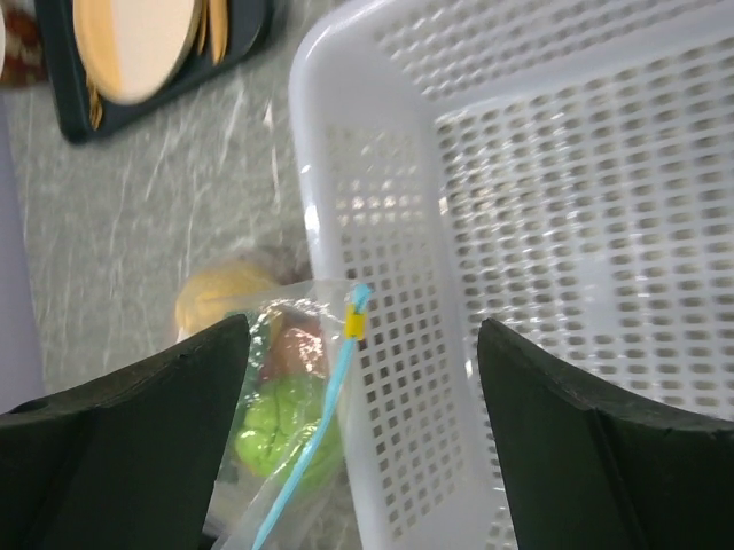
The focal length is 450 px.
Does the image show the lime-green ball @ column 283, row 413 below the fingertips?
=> Yes.
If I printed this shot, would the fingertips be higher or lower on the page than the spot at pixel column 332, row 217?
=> Lower.
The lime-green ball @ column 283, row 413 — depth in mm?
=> 258 millimetres.
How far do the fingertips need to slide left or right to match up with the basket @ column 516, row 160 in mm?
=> Right: 94 millimetres.
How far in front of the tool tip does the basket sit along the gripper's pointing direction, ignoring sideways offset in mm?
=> 159 millimetres.
